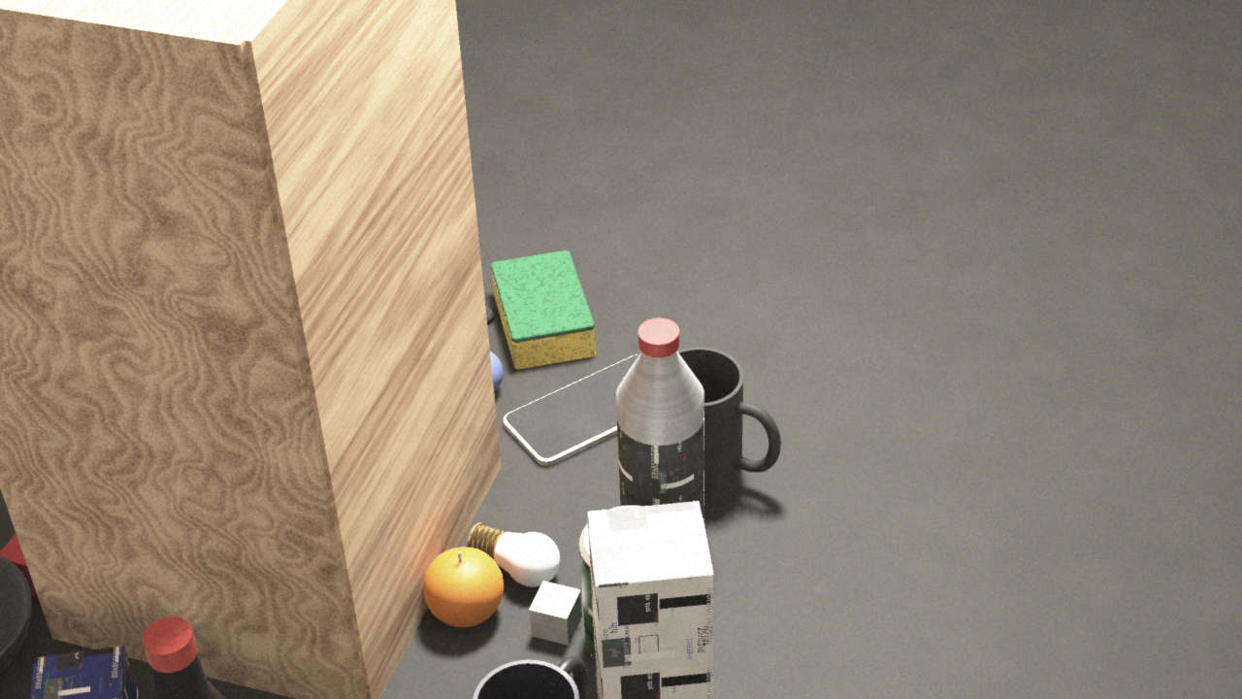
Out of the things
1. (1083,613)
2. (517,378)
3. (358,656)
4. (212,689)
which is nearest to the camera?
(212,689)

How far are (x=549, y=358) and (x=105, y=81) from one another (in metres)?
0.668

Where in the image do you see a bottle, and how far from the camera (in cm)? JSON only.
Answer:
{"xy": [660, 423], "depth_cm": 137.9}

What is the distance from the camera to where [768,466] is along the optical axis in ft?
4.919

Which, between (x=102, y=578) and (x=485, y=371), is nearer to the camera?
(x=102, y=578)

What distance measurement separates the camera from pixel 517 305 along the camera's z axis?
1661mm

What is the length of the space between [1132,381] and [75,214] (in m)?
0.926

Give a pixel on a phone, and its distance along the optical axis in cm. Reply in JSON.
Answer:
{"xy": [570, 416], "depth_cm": 159.1}

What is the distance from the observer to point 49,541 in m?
1.347

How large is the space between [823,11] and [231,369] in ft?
3.689

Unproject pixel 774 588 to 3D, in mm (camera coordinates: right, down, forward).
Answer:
(120, 186, 1446)

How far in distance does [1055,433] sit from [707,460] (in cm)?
30.7

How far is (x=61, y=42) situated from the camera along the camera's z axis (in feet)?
3.389

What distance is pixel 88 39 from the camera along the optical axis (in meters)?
1.025

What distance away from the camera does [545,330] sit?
1.633 m

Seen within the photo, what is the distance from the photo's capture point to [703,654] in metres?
1.229

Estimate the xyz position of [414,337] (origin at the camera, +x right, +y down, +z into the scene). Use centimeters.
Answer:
(-14.5, -0.9, 131.2)

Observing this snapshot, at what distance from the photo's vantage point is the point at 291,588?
1292 millimetres
